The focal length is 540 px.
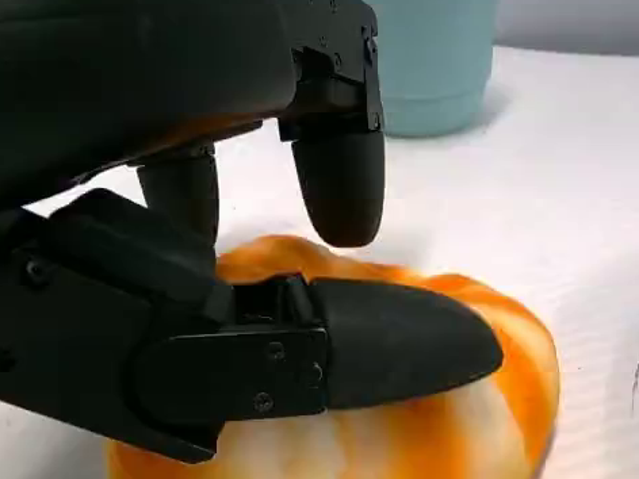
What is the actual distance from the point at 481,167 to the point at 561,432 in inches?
5.69

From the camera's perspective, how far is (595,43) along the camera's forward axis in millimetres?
376

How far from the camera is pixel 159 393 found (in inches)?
3.21

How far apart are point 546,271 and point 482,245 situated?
0.083ft

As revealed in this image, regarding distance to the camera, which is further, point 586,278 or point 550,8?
point 550,8

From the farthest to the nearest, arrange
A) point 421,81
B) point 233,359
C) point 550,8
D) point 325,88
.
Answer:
point 550,8 → point 421,81 → point 325,88 → point 233,359

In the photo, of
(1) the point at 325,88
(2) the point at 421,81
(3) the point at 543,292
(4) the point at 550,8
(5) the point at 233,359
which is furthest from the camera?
(4) the point at 550,8

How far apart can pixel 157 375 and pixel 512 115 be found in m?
0.265

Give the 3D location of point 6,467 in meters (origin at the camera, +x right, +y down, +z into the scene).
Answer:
(-0.085, 0.062, 0.140)

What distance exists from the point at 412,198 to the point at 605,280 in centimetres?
8.6

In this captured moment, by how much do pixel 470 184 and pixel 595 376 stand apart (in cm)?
11.2

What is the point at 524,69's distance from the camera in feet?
1.162

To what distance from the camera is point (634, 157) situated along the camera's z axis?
0.790 ft

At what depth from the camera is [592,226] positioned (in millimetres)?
202

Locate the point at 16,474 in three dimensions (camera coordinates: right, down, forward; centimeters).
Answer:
(-8.1, 6.3, 13.8)

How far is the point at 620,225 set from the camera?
0.658 ft

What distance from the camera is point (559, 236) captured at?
200 mm

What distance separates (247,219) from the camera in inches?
9.40

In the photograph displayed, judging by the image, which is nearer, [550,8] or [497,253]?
[497,253]

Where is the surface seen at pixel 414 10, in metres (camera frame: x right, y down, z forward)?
(0.043, -0.103, 0.240)

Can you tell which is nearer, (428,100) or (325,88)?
(325,88)

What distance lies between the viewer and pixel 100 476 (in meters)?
0.135

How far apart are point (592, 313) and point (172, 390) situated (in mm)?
135
